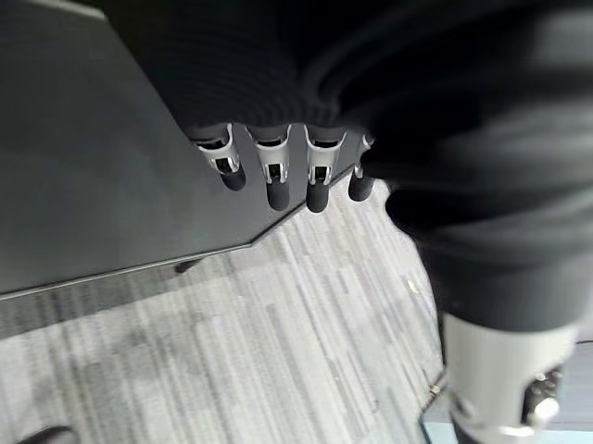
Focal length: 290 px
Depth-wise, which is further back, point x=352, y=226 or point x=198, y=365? Point x=352, y=226 is deeper.
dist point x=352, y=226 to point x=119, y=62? My estimate is 40.7 inches.
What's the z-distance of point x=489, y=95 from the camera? Its depth is about 2.0 inches.
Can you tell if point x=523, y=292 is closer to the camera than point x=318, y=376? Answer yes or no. yes
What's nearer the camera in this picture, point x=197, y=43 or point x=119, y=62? Point x=197, y=43 is closer to the camera.
